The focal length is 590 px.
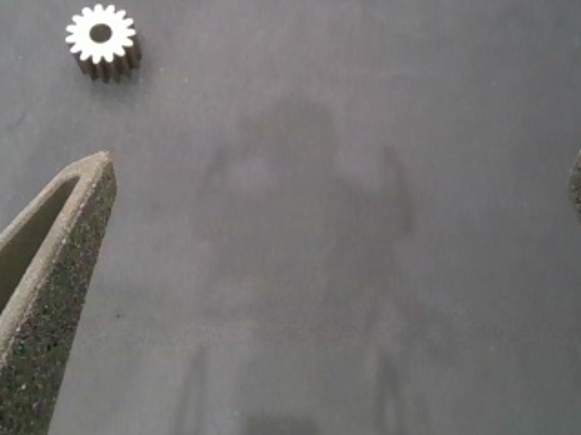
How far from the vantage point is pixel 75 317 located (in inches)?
4.26

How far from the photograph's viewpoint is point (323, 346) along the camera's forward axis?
350mm

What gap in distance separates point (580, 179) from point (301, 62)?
0.30 m

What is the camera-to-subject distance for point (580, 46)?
41.8cm

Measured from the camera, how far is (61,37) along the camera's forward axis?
391 mm

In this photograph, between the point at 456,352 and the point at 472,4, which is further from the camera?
the point at 472,4

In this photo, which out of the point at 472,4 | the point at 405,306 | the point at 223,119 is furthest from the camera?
the point at 472,4

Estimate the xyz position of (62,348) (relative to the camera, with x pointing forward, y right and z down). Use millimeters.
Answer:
(100, -38, 22)

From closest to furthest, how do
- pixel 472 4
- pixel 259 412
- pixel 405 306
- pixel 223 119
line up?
pixel 259 412, pixel 405 306, pixel 223 119, pixel 472 4

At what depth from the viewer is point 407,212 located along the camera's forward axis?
37.6 centimetres

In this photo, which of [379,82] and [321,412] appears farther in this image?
[379,82]

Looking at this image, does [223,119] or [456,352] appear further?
[223,119]

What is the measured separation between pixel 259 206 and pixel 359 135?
0.08 meters

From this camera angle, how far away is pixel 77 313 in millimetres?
110

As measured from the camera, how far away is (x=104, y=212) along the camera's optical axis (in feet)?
0.40

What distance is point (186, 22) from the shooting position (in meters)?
0.40

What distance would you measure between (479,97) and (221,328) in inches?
9.08

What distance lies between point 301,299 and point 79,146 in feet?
0.56

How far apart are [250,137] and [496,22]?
197 millimetres

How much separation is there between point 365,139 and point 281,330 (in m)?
0.14

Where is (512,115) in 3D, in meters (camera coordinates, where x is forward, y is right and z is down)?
(0.399, 0.151, -0.069)

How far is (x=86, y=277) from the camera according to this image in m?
0.11

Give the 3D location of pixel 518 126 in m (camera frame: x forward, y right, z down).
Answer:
(0.397, 0.153, -0.062)
